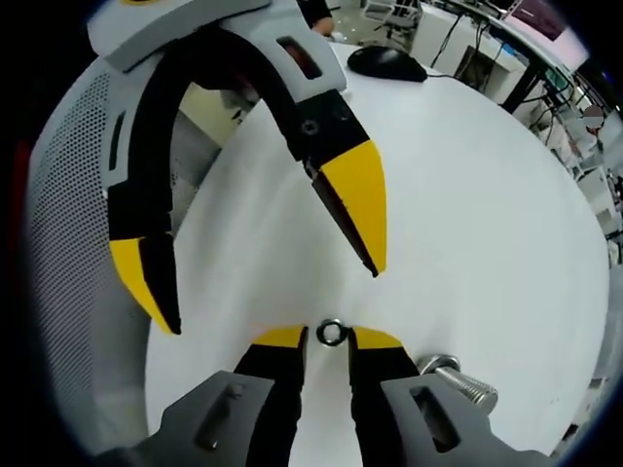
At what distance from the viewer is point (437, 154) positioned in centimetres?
16.7

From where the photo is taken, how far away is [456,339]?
0.123 m

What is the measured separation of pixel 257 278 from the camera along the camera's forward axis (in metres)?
0.139

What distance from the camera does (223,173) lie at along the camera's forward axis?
0.162 metres

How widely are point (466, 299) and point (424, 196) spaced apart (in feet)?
0.307

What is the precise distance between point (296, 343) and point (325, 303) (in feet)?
0.161

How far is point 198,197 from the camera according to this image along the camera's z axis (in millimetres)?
157

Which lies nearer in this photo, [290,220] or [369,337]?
[369,337]

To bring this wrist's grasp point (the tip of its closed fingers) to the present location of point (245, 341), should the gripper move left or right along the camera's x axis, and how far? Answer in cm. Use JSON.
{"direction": "left", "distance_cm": 5.6}

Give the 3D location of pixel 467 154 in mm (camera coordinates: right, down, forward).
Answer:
(163, -91, 169)

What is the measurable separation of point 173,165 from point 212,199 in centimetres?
4.9

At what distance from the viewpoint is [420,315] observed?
130 millimetres

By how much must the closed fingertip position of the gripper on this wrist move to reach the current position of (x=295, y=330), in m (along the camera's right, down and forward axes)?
(-0.016, -0.013, -0.025)

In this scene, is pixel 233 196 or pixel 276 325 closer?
pixel 276 325

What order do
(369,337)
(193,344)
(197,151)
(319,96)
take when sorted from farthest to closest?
(197,151)
(193,344)
(369,337)
(319,96)

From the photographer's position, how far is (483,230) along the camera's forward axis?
5.75 inches

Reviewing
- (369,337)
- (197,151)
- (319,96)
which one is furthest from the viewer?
(197,151)

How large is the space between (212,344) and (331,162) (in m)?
0.147

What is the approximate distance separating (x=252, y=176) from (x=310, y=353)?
14.3cm

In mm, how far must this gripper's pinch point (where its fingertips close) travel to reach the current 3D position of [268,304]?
43

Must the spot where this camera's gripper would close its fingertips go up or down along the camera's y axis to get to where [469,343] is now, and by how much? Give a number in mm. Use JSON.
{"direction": "down", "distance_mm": 27}

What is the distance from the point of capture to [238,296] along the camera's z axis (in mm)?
135

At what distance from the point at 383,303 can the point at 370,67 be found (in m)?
0.263

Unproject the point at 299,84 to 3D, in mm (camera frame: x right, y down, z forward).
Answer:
(-7, -52, 56)

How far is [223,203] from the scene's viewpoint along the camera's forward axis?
154 mm

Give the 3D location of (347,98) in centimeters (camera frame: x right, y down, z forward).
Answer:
(3.1, -15.1, 18.7)

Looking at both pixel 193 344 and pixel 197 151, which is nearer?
pixel 193 344
